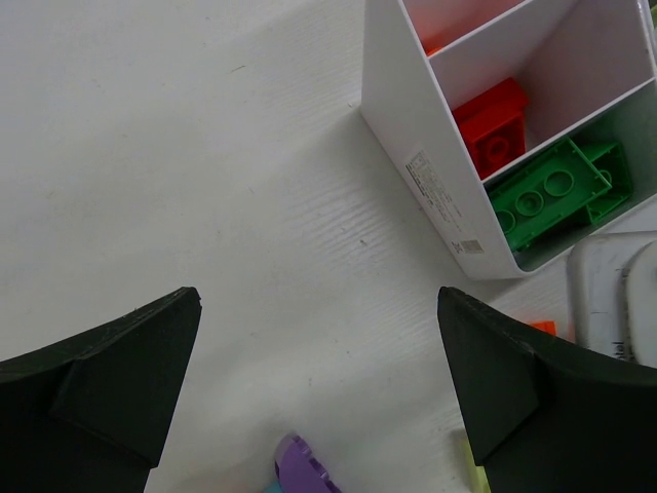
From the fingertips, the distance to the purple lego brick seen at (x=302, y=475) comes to 11.8 centimeters.
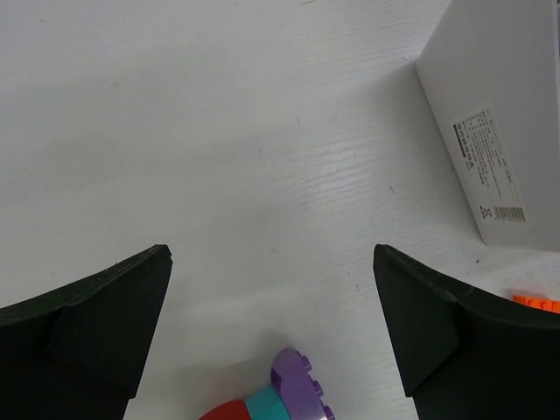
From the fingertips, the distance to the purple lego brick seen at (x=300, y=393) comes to 9.5 centimeters.
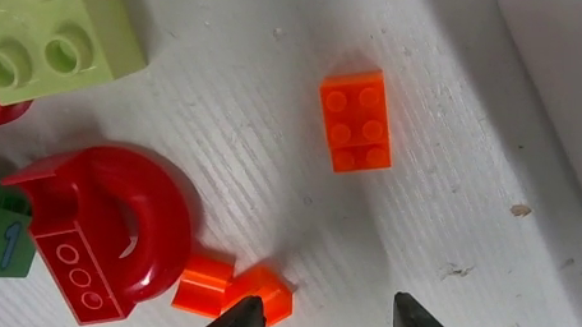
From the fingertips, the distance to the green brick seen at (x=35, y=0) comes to 10.3 centimeters.
